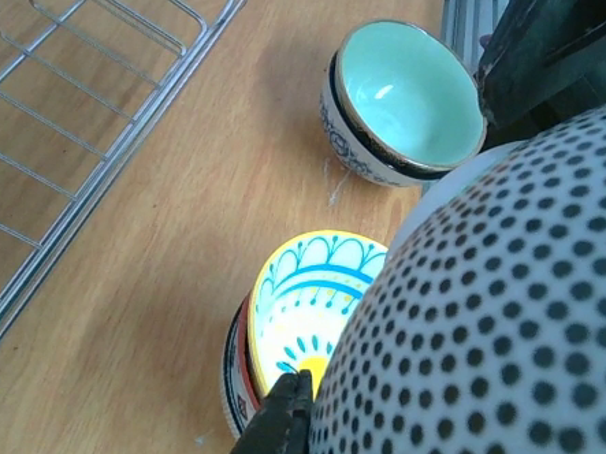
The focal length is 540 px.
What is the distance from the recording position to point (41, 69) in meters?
0.32

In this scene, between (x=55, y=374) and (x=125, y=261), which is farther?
(x=125, y=261)

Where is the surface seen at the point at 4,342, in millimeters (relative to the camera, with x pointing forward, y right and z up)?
(249, -134, -52)

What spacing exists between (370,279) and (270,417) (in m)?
0.20

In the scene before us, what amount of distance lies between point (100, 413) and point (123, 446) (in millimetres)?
19

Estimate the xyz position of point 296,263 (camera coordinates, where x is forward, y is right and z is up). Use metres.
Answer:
(0.252, -0.003, -0.017)

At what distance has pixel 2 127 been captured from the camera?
0.954 ft

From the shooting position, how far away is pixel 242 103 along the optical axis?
0.38 meters

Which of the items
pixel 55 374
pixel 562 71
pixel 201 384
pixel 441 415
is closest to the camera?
pixel 441 415

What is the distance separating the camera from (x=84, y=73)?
329 millimetres

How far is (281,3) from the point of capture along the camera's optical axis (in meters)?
0.45

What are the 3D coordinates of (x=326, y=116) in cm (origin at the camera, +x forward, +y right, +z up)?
(35.8, 1.6, 7.4)

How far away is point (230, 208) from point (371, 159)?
9.5 centimetres

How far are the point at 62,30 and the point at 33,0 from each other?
0.02 m

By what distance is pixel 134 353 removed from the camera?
0.899 feet

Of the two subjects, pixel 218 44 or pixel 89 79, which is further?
pixel 218 44

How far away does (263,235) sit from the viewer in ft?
1.12

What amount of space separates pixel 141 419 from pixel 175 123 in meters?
0.18

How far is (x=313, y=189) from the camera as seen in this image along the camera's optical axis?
14.89 inches

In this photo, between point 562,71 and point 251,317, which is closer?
point 562,71

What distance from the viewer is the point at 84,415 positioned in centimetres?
25.2

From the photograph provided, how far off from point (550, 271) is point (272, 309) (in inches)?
8.35

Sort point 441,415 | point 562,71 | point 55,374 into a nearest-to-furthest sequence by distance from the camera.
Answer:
point 441,415
point 562,71
point 55,374
